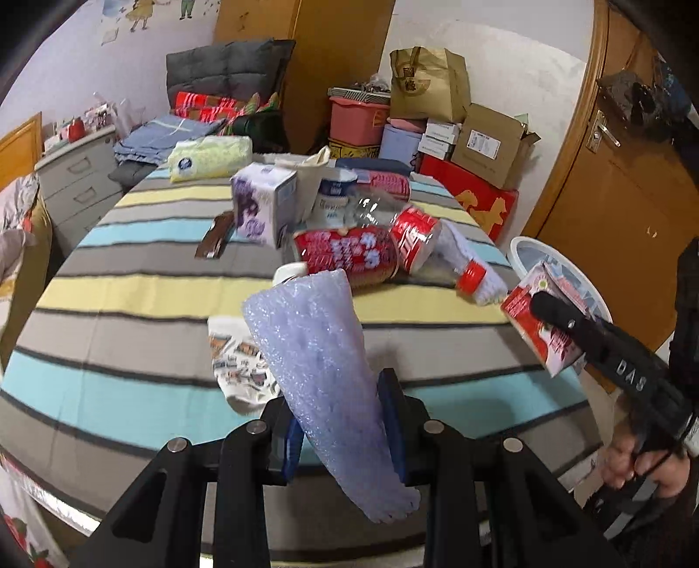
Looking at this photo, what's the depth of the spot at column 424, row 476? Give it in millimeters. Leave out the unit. 61
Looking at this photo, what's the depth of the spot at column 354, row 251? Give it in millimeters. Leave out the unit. 191
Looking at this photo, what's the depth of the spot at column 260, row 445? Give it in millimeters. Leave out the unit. 69
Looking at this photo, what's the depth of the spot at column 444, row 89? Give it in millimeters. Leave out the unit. 651
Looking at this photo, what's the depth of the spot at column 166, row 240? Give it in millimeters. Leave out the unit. 230
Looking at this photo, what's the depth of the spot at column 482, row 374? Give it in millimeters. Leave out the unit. 187
